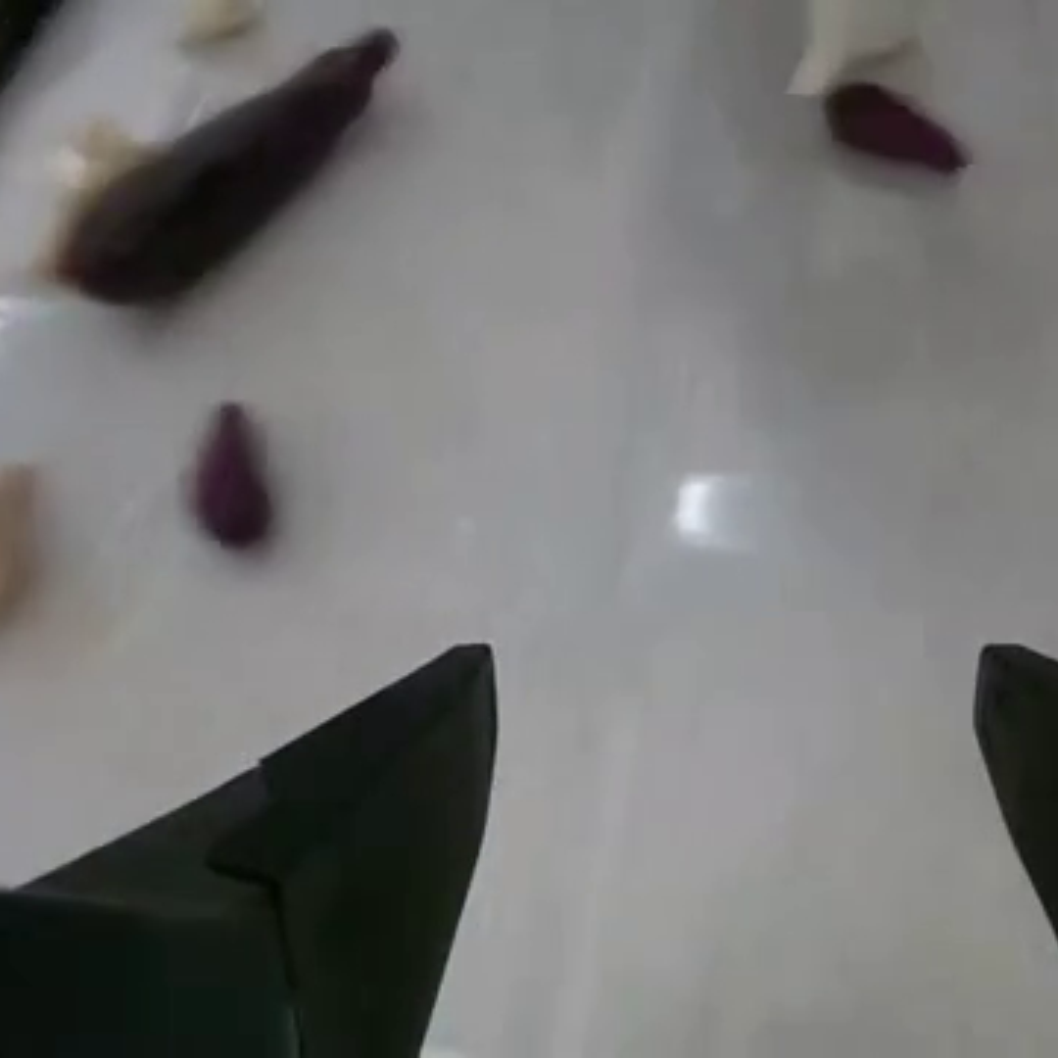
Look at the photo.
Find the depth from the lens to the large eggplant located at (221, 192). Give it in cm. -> 36.2 centimeters
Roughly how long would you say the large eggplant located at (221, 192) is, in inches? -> 5.6 inches
